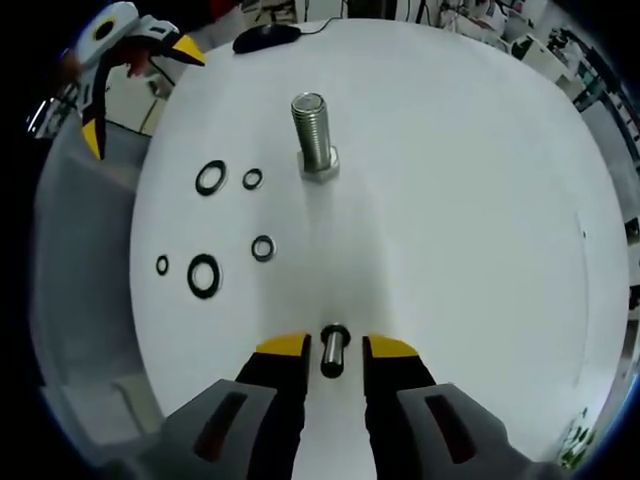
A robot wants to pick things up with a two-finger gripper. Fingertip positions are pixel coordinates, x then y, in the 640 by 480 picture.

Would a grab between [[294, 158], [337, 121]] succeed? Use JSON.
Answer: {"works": true}

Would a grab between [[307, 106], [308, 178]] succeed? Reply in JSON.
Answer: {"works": true}

